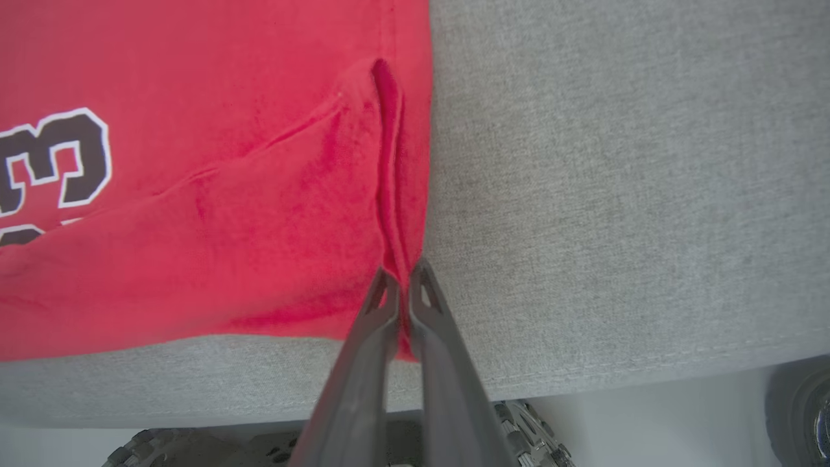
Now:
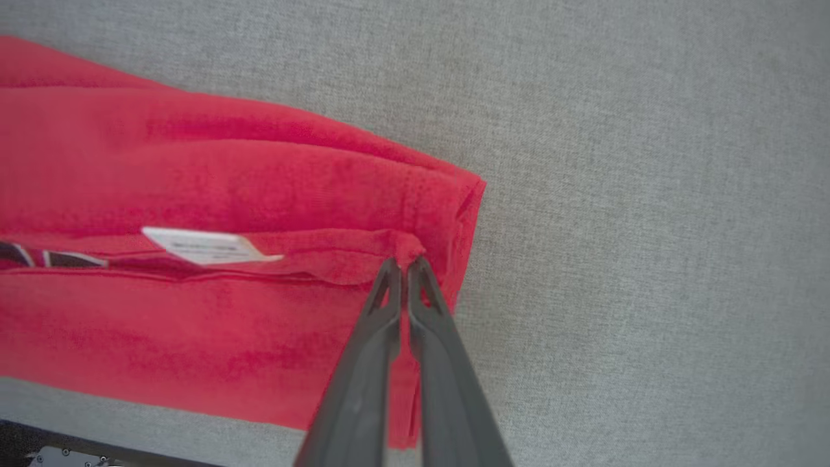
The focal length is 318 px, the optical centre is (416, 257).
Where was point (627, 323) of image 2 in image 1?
[685, 52]
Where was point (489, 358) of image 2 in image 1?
[511, 167]
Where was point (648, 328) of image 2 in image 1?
[719, 48]
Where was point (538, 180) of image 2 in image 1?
out of view
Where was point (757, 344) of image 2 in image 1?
out of view
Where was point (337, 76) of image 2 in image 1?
out of view
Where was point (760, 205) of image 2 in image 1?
out of view
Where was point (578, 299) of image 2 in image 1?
[600, 47]
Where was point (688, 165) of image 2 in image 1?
out of view
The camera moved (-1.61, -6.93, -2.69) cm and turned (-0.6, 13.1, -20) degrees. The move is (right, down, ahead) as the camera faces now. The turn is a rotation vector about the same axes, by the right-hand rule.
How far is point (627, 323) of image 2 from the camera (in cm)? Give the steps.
Same point in image 1: (685, 52)
Lens distortion: too large to triangulate
Depth ≈ 14.6 cm
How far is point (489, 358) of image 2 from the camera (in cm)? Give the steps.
Same point in image 1: (511, 167)
Lens distortion: small
Corrected for the turn = (511, 167) rotated by (0.6, -13.1, 20) degrees = (461, 192)
Disparity in y = 192 - 358 = -166 px
Pixels from centre = 192 - 257 = -65 px
Depth = (focal length × move down - pixels from centre × move ahead) / disparity = (318 × (-6.93) - (-65) × (-2.69)) / (-166) = (-2203.74 - 174.85) / (-166) = -2378.59 / (-166) = 14.3 cm
